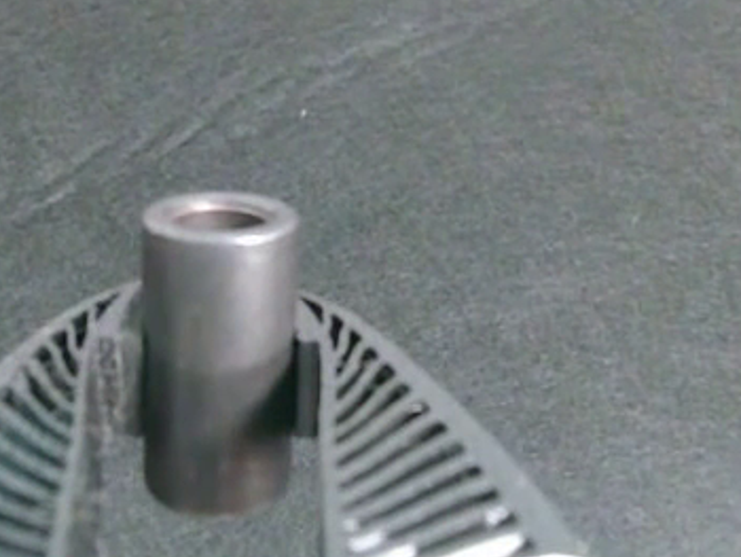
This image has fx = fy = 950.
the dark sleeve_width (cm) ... 2
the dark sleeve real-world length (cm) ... 4
